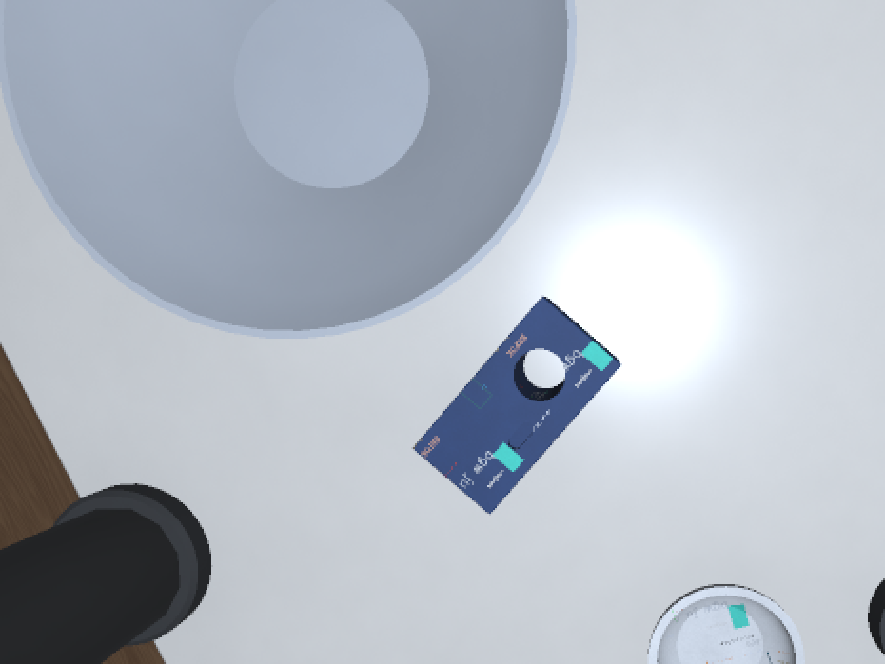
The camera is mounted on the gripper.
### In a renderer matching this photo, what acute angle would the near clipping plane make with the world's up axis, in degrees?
Roughly 80 degrees

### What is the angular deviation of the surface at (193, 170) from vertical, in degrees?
Roughly 46 degrees

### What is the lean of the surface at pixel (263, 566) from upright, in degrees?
Roughly 90 degrees

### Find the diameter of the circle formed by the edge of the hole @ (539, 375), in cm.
Roughly 2.4 cm

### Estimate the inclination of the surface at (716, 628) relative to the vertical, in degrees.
Roughly 90 degrees

